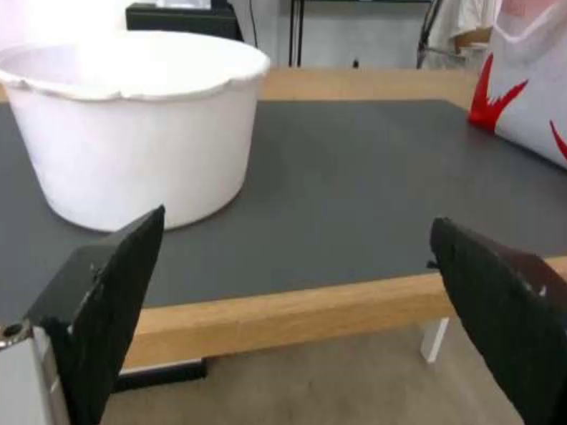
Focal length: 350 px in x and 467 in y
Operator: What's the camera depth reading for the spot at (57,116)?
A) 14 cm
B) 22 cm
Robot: B
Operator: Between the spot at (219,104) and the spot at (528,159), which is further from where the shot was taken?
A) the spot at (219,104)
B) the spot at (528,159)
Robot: B
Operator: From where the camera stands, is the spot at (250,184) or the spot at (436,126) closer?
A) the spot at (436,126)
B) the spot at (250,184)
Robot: B
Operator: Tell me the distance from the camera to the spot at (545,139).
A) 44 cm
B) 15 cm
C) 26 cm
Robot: A
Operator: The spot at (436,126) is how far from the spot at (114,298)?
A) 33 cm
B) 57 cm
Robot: B
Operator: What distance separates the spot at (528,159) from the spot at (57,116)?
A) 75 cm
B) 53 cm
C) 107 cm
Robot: B
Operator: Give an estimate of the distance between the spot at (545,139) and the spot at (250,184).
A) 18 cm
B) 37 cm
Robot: B
